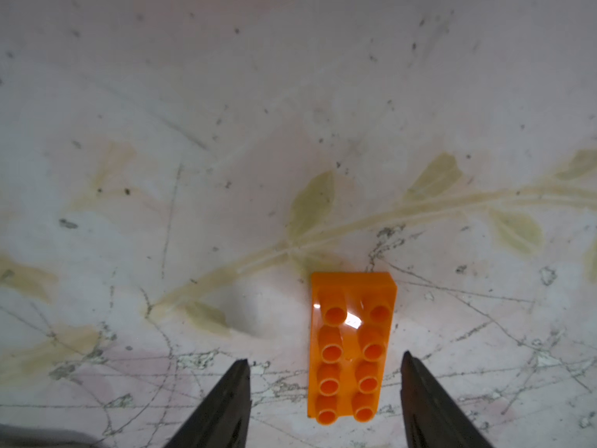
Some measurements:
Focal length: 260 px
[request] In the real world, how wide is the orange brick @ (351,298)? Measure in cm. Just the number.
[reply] 3.0
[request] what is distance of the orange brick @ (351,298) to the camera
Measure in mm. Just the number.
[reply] 95
